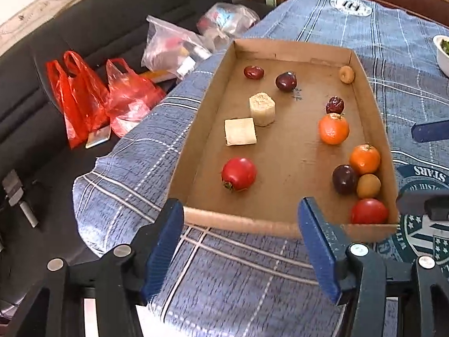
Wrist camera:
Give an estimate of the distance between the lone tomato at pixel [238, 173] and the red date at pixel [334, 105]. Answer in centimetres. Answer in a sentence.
The real-world distance between the lone tomato and the red date is approximately 15.4 cm.

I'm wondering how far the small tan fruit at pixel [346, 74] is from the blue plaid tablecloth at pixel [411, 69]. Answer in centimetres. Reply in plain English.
Straight-line distance, the blue plaid tablecloth to the small tan fruit: 14.7 cm.

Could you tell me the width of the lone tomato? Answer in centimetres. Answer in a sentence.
The lone tomato measures 3.3 cm across.

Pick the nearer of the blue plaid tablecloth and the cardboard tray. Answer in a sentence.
Looking at the blue plaid tablecloth and the cardboard tray, what sits nearer the lens is the cardboard tray.

